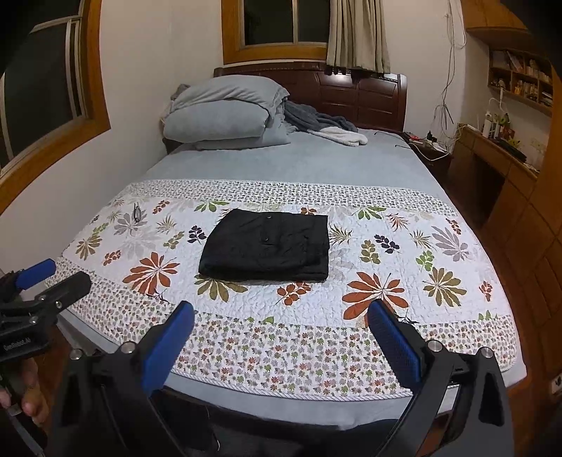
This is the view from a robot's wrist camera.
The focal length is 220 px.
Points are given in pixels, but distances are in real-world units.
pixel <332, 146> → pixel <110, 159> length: 158.8 cm
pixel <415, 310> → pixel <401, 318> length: 4.8 cm
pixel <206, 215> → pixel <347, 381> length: 67.5 cm
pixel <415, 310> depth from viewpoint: 42.2 cm
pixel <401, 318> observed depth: 41.3 cm
